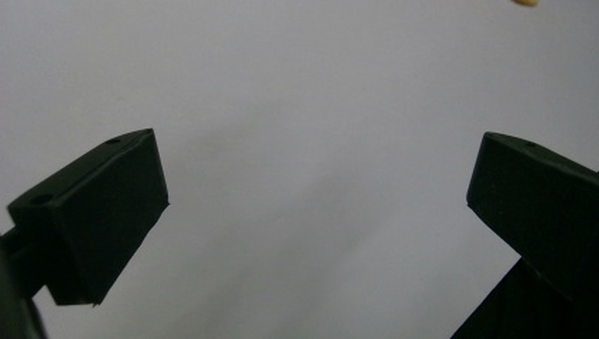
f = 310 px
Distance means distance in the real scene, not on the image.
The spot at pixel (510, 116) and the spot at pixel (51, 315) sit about 31.0 centimeters from each other.
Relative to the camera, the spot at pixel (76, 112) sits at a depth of 19.4 centimeters.
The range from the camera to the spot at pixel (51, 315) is 13.8 centimeters.
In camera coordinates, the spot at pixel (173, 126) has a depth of 19.7 centimeters.
